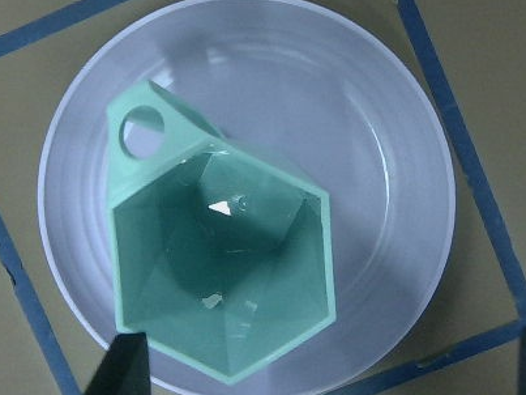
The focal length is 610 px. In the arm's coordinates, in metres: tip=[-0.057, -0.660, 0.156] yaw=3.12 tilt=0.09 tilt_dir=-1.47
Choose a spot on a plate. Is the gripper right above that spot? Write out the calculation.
Plate: pixel (289, 77)
Where the gripper would land: (321, 284)
Gap right in the image ≈ -0.011 m
Gap up in the image ≈ 0.078 m
Image right, in the arm's axes = (cos(yaw), sin(yaw)) = (cos(3.12), sin(3.12)) = (-1.000, 0.022)
Image up, in the arm's axes = (-sin(yaw), cos(yaw)) = (-0.022, -1.000)
Move = gap right · image right + gap up · image up = -0.011 · (-1.000, 0.022) + 0.078 · (-0.022, -1.000) = (0.009, -0.078) m
Target = tip + move = (-0.057, -0.660) + (0.009, -0.078) = (-0.048, -0.738) m
Length of the move = √(0.009² + (-0.078)²) = 0.079 m
Lined up (within 0.02 m)? 0.079 ≥ 0.02, so no
